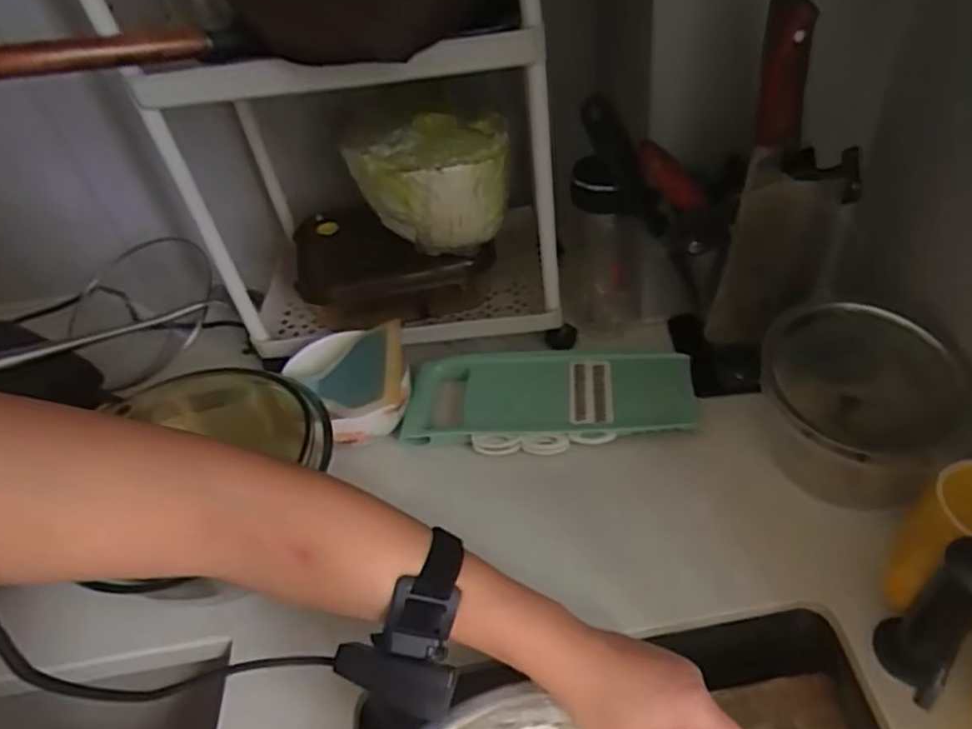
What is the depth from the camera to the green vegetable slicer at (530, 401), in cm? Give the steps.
Opposite edges: (407, 403), (694, 390)
True size across the line of sight ≈ 26.6 cm
Size in pixels = √((694 − 407)² + (403 − 390)²) = 287 px
Focal length ≈ 660 px
Depth = focal length × true size / size in pixels = 660 × 26.6 / 287 = 61.2 cm
